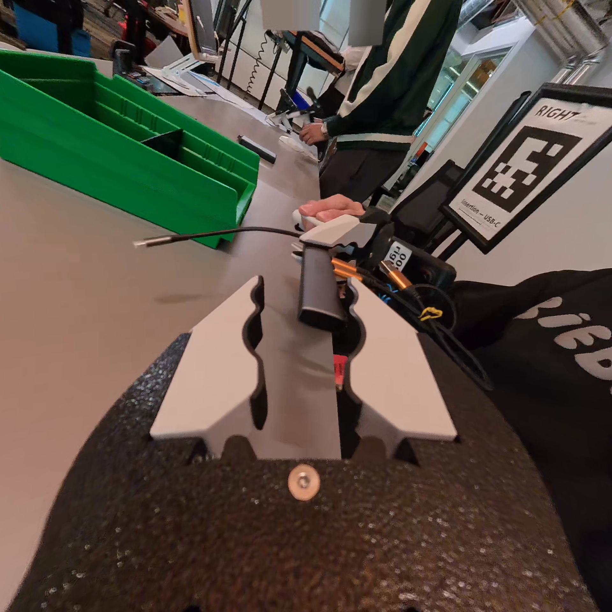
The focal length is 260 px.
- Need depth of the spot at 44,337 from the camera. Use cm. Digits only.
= 20.6
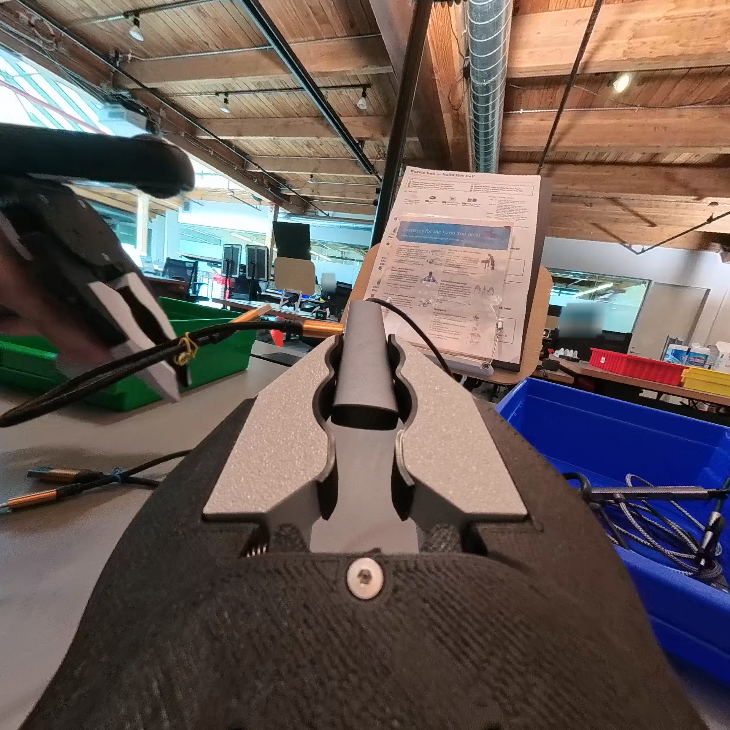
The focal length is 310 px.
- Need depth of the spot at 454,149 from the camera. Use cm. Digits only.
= 376.5
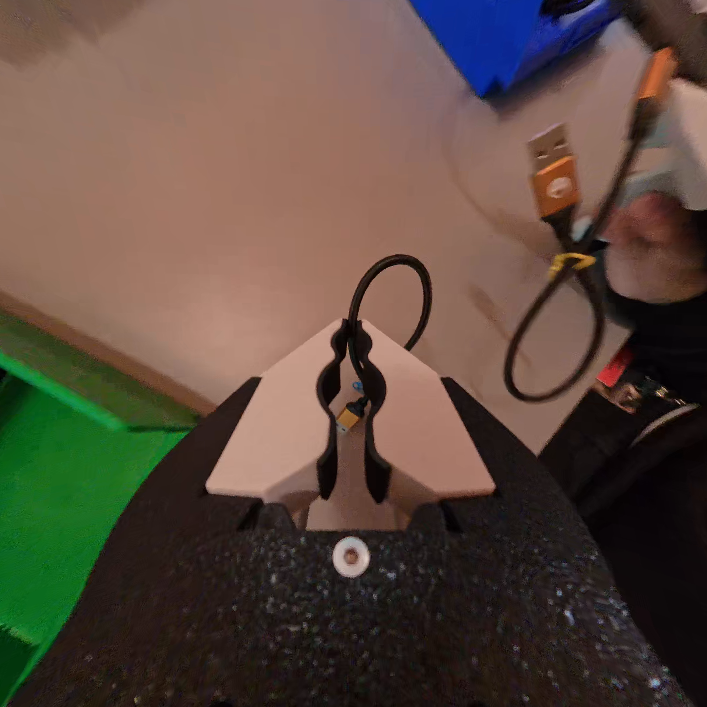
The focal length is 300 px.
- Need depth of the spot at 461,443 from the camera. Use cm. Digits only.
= 7.5
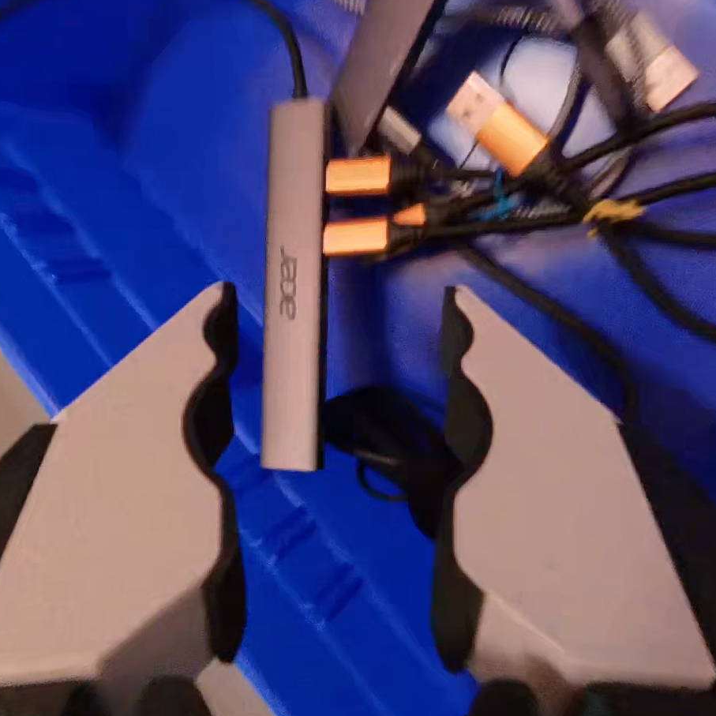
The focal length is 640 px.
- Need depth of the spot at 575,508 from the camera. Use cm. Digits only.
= 8.1
